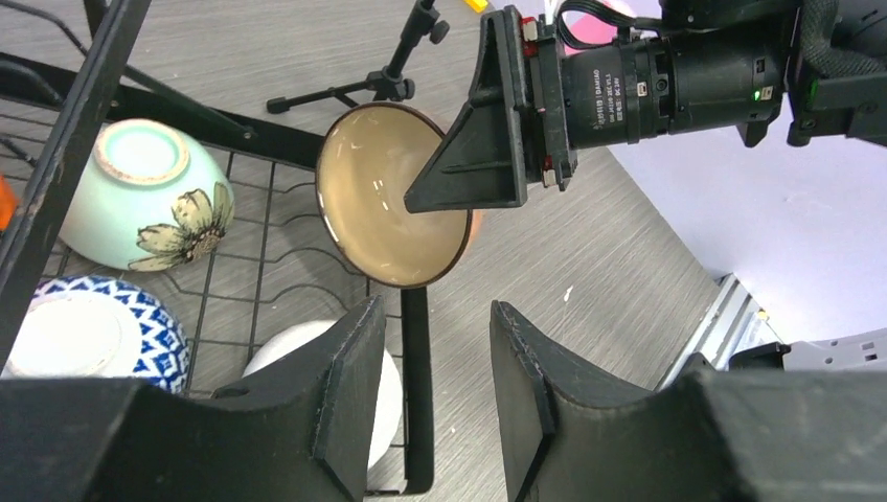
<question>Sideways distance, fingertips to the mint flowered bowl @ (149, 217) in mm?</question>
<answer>left by 193</answer>
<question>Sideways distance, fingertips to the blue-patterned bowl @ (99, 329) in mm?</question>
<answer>left by 188</answer>
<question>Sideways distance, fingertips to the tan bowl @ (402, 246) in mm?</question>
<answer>left by 27</answer>
